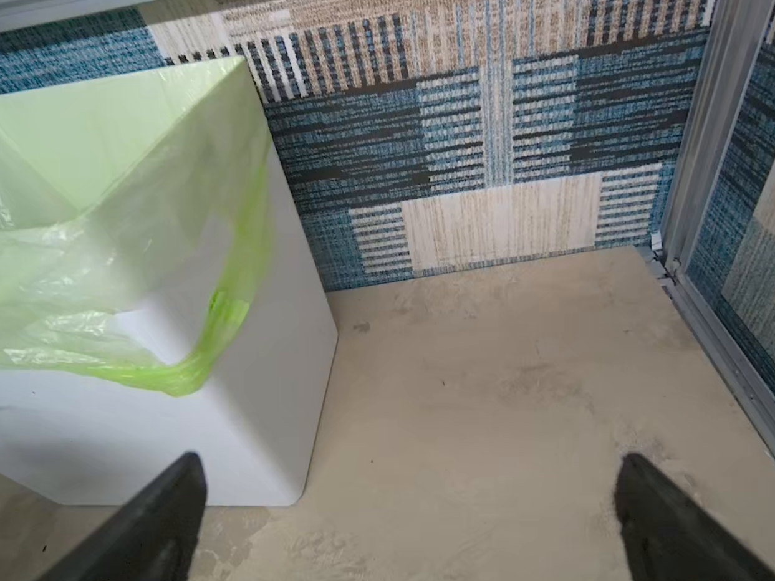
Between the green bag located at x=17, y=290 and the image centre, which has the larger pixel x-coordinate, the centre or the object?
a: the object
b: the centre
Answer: b
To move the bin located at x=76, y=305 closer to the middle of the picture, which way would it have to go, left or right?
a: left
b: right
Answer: b
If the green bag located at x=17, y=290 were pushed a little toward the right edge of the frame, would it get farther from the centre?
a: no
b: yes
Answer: a
